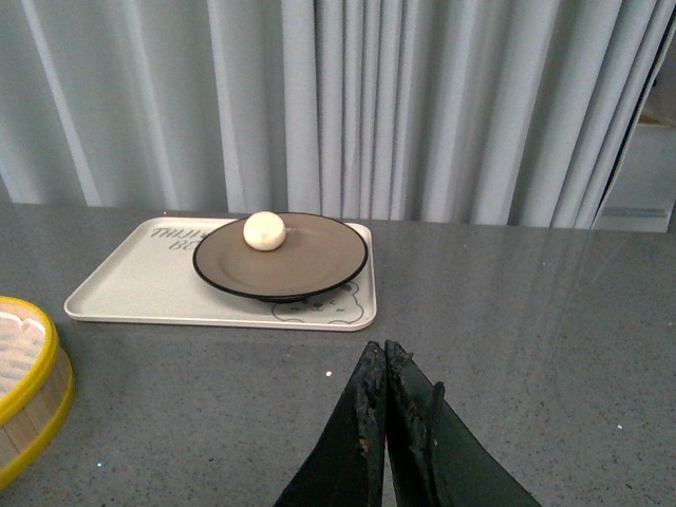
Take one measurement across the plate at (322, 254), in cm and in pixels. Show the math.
Actual span ≈ 22.1 cm
Opposite edges: (193, 257), (367, 257)
Apparent span = 367 - 193 = 174 px
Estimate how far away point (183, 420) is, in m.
0.373
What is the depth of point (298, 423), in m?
0.368
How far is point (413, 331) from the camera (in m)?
0.487
